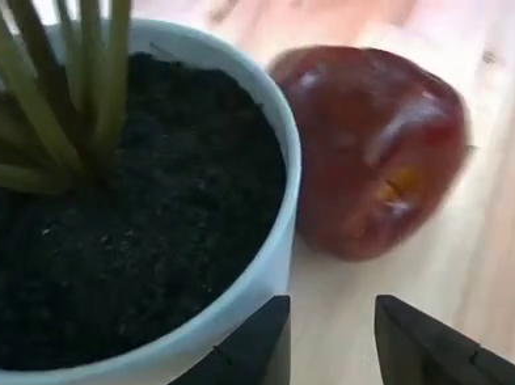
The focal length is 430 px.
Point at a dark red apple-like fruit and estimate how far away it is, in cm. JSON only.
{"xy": [381, 148], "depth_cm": 13.2}
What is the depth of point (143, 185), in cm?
12.0
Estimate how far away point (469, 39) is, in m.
0.250
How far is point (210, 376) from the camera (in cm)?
6.4
